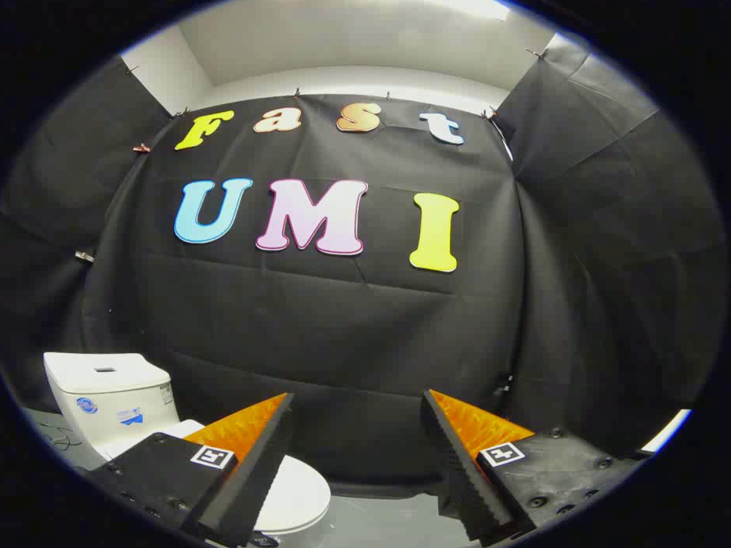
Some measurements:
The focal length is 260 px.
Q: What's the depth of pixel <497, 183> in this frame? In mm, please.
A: 905 millimeters
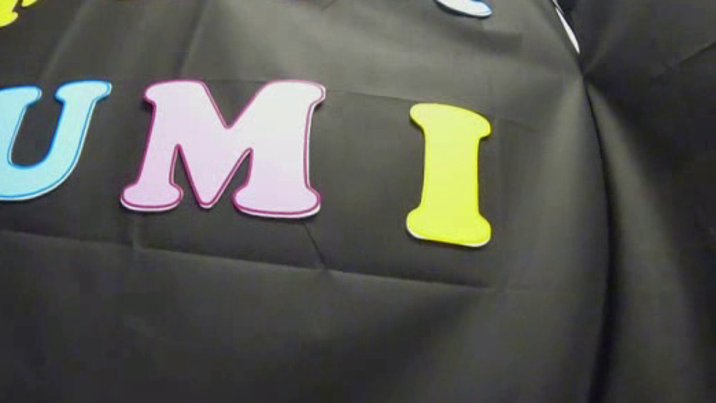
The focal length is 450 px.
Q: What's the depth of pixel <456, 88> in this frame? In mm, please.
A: 919 millimeters
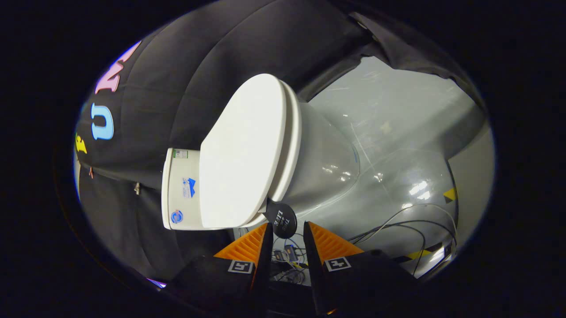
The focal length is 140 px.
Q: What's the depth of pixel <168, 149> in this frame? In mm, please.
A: 452 millimeters
